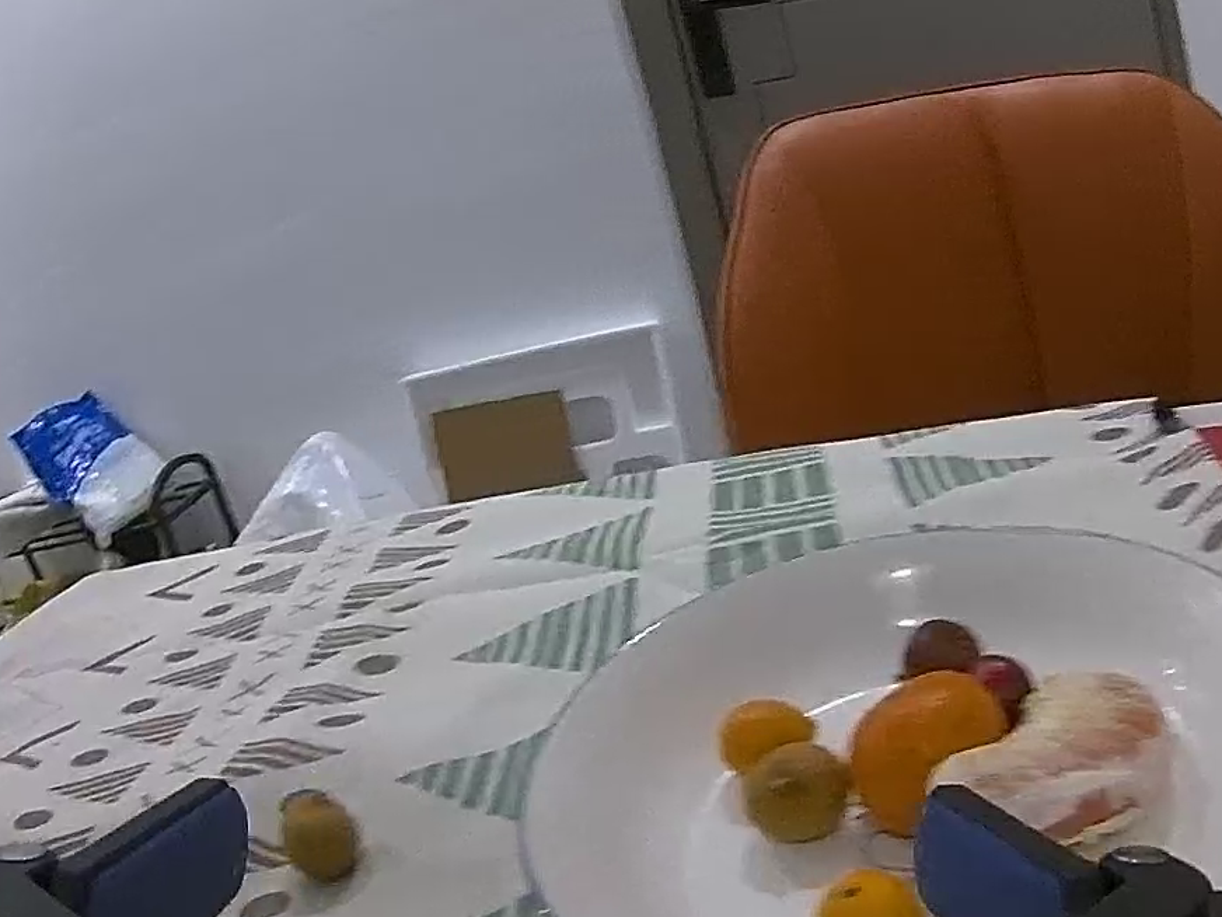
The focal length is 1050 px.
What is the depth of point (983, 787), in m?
0.21
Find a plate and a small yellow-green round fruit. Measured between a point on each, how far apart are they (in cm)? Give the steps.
Plate: at (642, 850), depth ≈ 25.6 cm
Small yellow-green round fruit: at (798, 787), depth ≈ 24.9 cm
Gap across the image ≈ 4.2 cm
Depth gap = 25.6 - 24.9 = 0.7 cm
Total distance = √(gap across the image² + depth gap²) = √(4.2² + 0.7²) = 4.3 cm
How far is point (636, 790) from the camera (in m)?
0.27
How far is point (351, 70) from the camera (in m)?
1.58
